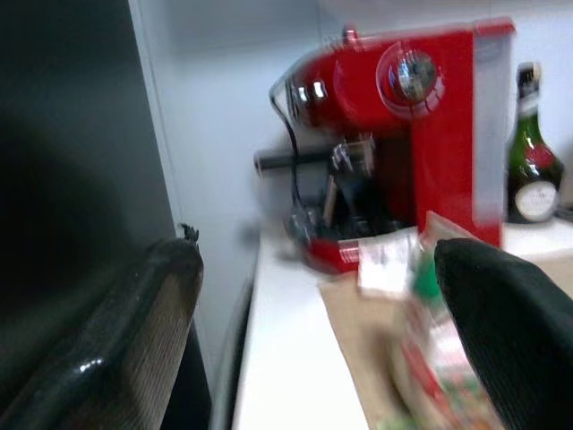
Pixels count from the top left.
**What's the camera's distance to the spot at pixel (498, 319)?**
7.2 cm

**What's the camera's distance to the spot at pixel (347, 272)?**
45.6 cm

**What's the camera's distance to the spot at pixel (452, 288)?**
9.1 cm

**What's the camera's distance to the spot at pixel (404, 341)?**
24.1 cm

**What's the camera's distance to the spot at pixel (457, 377)?**
20.7 cm

**What's the camera's distance to the spot at pixel (444, 150)?**
42.6 cm

**Give me the depth of the spot at pixel (180, 150).**
65.0 cm

